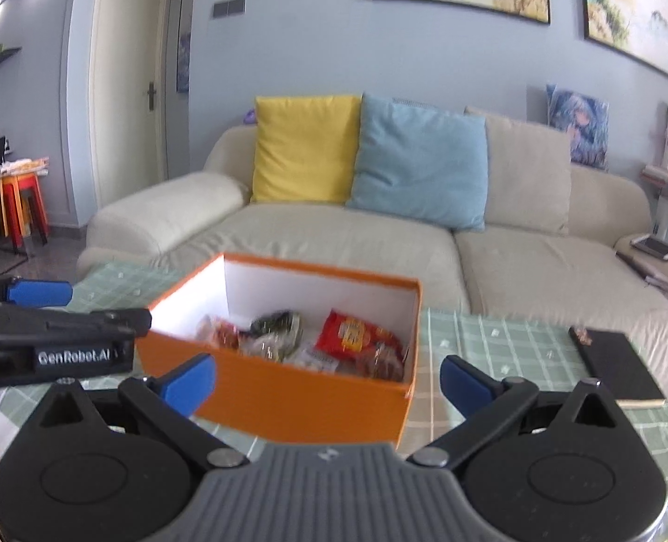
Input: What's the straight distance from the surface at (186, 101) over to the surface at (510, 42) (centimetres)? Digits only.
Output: 242.4
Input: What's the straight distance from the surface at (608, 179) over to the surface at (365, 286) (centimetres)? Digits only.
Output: 135.7
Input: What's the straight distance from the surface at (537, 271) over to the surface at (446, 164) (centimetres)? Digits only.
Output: 45.1
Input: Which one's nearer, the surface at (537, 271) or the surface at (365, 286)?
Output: surface at (365, 286)
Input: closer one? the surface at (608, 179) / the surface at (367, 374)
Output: surface at (367, 374)
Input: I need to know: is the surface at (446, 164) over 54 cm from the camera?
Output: Yes
